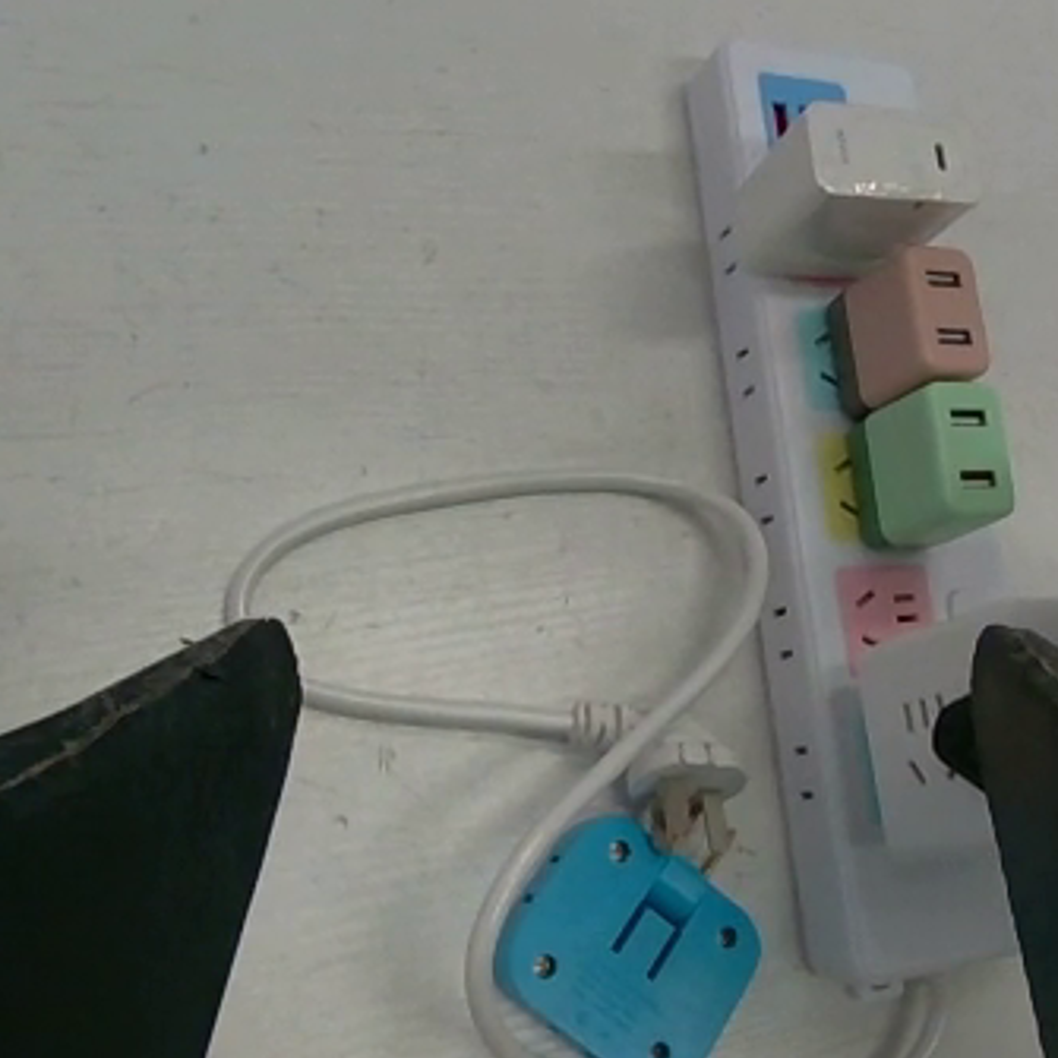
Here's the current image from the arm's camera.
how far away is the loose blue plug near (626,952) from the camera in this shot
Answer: About 13.0 inches.
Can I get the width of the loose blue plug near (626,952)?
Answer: About 2.6 inches.
